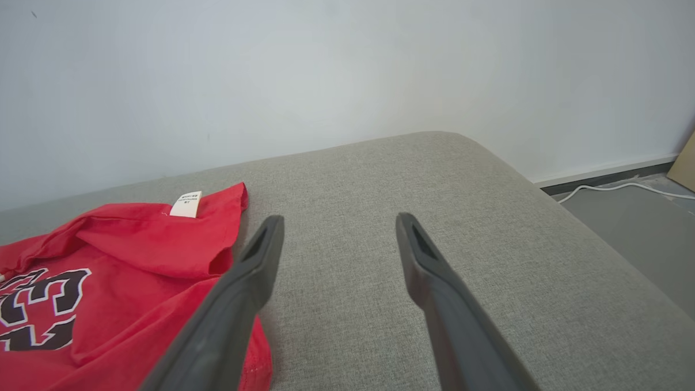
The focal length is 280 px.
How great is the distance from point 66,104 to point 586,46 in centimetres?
97.7

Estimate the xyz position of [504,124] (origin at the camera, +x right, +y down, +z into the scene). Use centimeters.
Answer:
(35.1, -15.9, 61.9)

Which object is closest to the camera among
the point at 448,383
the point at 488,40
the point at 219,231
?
the point at 448,383

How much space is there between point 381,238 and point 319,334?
0.101 meters

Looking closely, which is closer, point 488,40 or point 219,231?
point 219,231

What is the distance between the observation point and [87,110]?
0.467 m

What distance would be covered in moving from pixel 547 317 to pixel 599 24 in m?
0.648

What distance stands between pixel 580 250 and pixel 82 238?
452 mm

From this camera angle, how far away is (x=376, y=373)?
178 mm

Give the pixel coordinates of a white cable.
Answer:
(615,188)

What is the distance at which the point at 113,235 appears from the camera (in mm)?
263

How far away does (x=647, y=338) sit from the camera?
172 mm

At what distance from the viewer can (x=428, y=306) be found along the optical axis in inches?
3.08

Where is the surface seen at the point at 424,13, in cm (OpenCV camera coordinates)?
(13.2, -31.1, 47.0)

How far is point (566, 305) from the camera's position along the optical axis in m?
0.199

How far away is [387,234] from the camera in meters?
0.267

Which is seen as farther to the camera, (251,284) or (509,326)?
(509,326)

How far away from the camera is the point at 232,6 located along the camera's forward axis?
1.389ft
